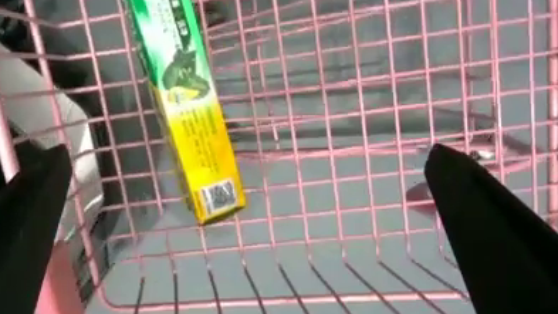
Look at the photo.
- Next: depth of the spot at pixel (181, 47) minus depth of the spot at pixel (446, 171).
(A) 10.3 cm
(B) 14.7 cm
(C) 20.8 cm
- B
- How far back from the lens is the spot at pixel (112, 98)?
(A) 91.5 cm
(B) 931.3 cm
(C) 198.3 cm
(D) 429.7 cm
- A
- which of the spot at pixel (33, 118) and the spot at pixel (335, 36) does the camera see from farther away
(A) the spot at pixel (33, 118)
(B) the spot at pixel (335, 36)
- B
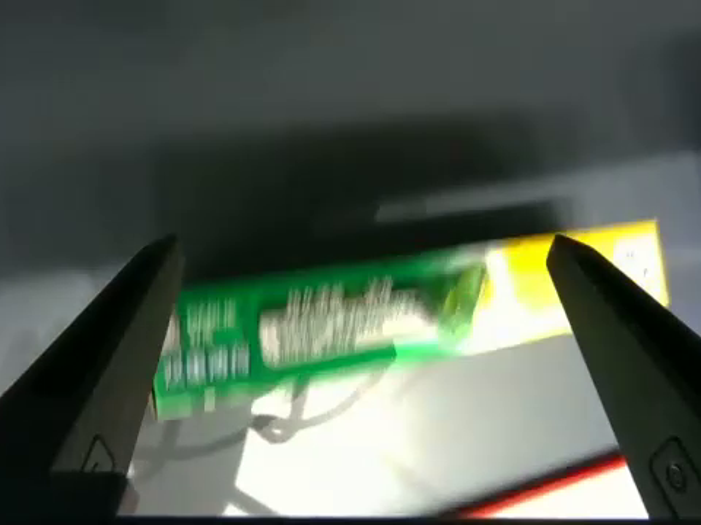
- How far back from the lens is the spot at pixel (557, 25)?
(A) 8.1 cm
(B) 16.1 cm
(C) 11.5 cm
(D) 22.7 cm
- D
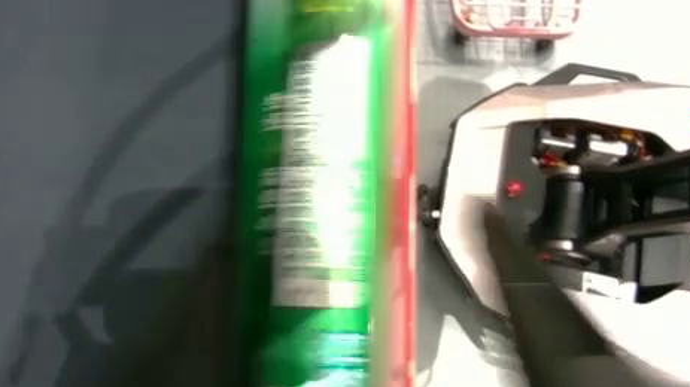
- How far back from the lens is the spot at pixel (660, 39)?
(A) 173.7 cm
(B) 113.6 cm
- B
